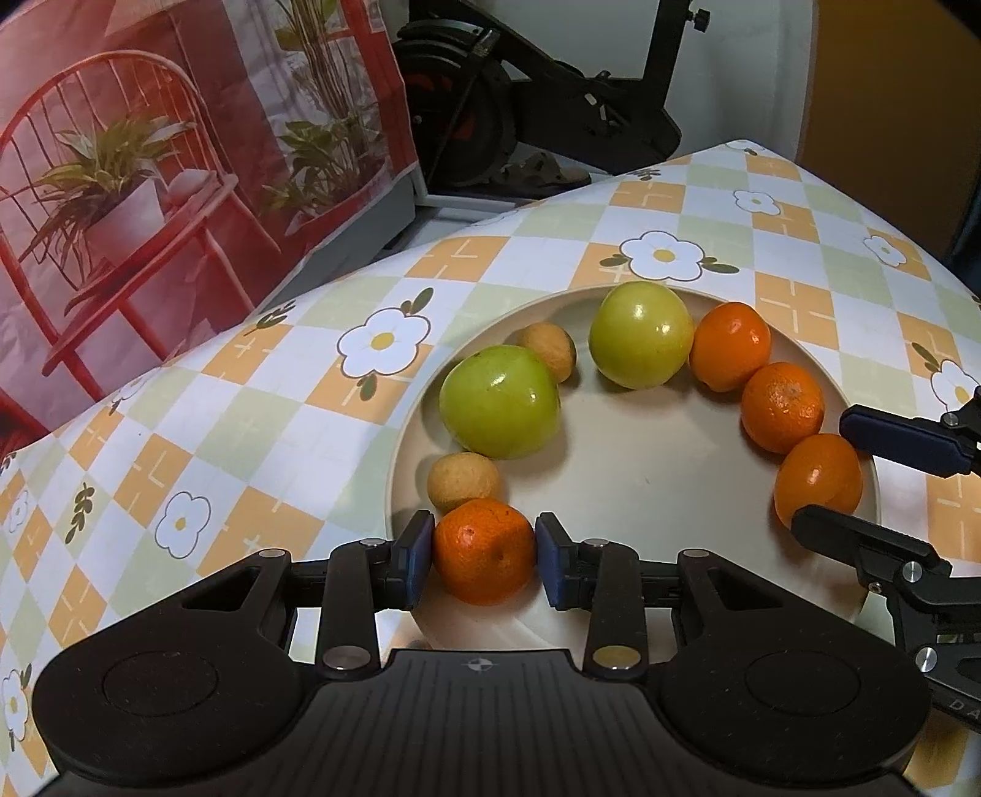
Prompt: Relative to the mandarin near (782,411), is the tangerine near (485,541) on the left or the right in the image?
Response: left

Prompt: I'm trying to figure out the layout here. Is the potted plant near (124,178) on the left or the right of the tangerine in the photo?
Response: left

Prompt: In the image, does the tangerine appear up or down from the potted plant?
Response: down

